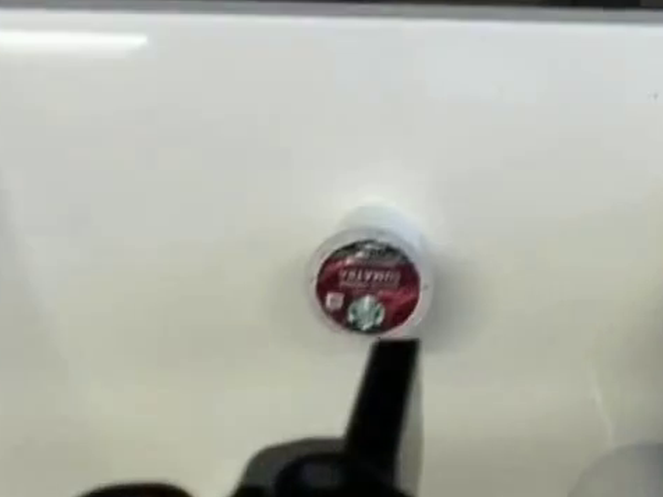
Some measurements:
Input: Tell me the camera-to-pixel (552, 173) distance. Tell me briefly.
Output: Maybe 42.2 cm.
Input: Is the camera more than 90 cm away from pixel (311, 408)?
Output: no
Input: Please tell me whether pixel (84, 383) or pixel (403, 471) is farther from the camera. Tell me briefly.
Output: Pixel (84, 383) is more distant.
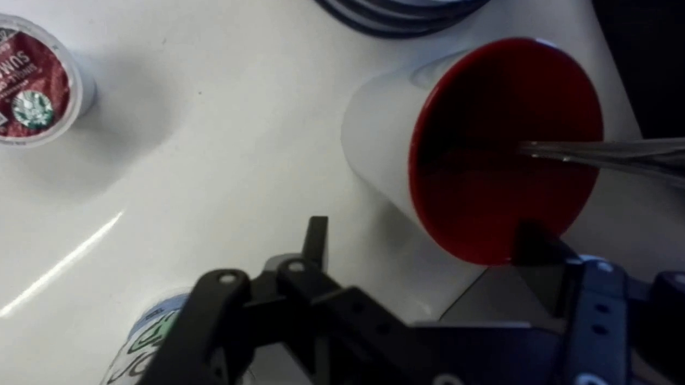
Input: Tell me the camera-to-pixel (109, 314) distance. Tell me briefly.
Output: Maybe 23.0 cm.
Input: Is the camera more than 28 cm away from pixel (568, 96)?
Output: no
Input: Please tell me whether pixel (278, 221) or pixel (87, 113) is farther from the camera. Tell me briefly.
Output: Pixel (278, 221) is more distant.
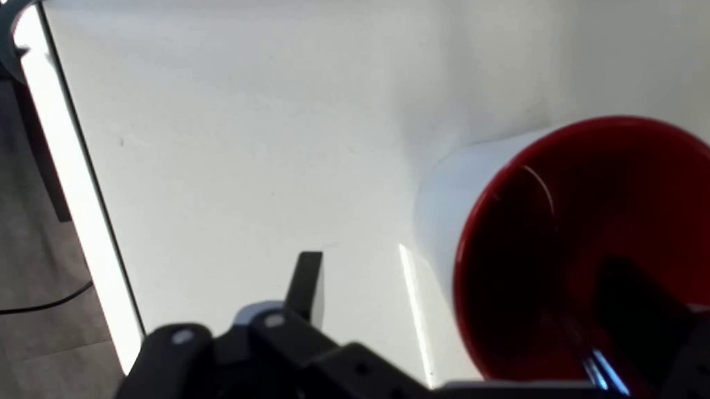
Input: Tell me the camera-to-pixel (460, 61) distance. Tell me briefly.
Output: Maybe 23.9 cm.
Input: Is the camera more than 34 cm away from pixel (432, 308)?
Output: no
